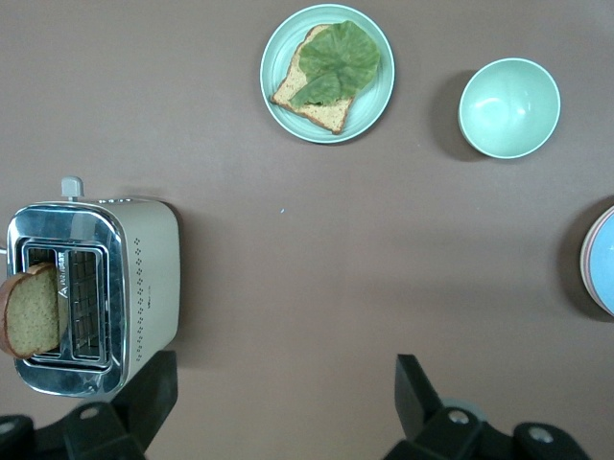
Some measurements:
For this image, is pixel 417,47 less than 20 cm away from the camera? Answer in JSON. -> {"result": false}
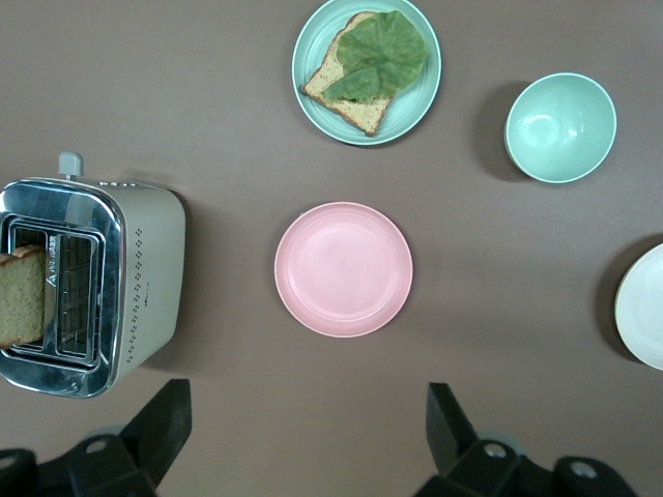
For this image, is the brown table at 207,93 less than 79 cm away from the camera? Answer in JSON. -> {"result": true}
